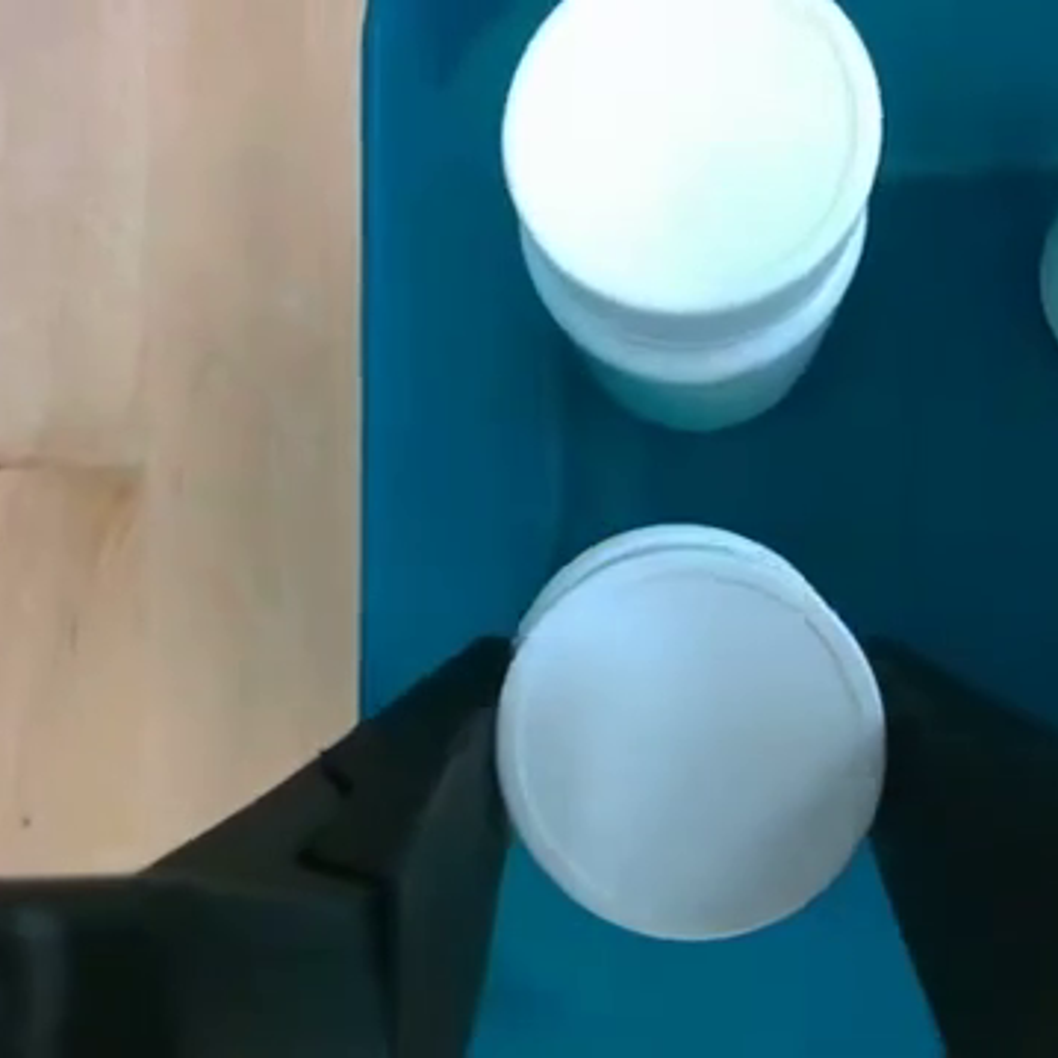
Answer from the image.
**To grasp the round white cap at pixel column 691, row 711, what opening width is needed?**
Roughly 4cm

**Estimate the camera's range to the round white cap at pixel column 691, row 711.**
Roughly 9cm

